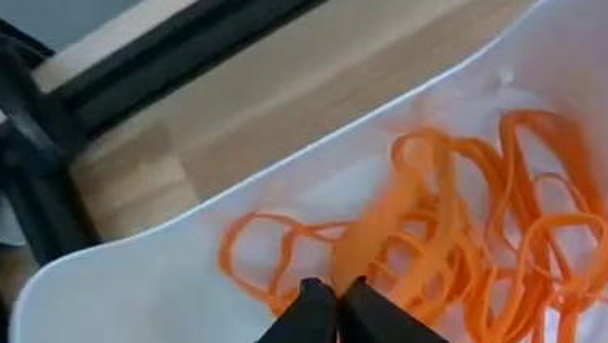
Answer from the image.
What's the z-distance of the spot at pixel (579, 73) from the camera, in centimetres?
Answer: From the lens, the spot at pixel (579, 73) is about 18 centimetres away.
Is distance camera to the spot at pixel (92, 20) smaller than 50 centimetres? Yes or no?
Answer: no
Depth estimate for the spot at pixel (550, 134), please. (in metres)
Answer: Looking through the camera, the spot at pixel (550, 134) is about 0.20 metres away.
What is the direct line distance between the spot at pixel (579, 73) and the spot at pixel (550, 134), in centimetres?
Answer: The spot at pixel (579, 73) and the spot at pixel (550, 134) are 3 centimetres apart.
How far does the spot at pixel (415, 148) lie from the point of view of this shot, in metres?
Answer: The spot at pixel (415, 148) has a depth from the camera of 0.20 metres.
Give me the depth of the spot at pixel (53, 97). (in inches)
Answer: In camera coordinates, the spot at pixel (53, 97) has a depth of 8 inches.
